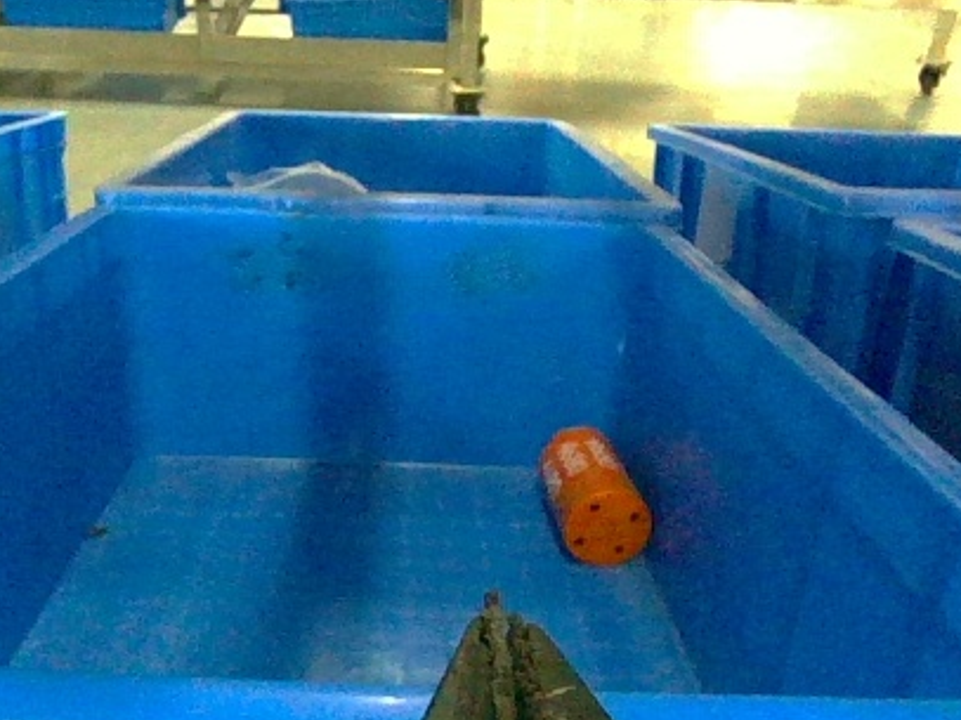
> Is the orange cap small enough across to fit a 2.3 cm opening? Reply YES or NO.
NO
